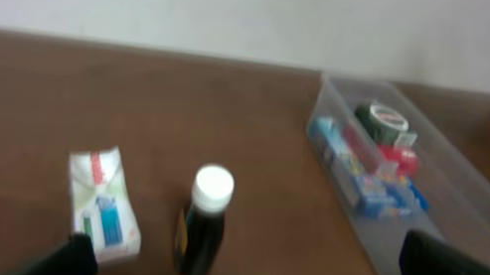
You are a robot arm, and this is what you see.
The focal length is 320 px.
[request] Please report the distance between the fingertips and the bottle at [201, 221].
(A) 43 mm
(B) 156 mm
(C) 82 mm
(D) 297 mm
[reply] (B) 156 mm
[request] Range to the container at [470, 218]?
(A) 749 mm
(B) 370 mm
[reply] (B) 370 mm
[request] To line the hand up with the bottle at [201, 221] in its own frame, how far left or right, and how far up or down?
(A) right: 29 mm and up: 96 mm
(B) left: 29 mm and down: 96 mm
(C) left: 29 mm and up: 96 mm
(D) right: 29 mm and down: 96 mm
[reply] (B) left: 29 mm and down: 96 mm
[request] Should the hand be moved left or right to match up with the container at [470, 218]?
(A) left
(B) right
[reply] (B) right
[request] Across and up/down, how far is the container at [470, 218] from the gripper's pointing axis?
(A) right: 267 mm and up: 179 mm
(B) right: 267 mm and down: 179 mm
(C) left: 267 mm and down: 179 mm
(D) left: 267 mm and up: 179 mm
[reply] (B) right: 267 mm and down: 179 mm
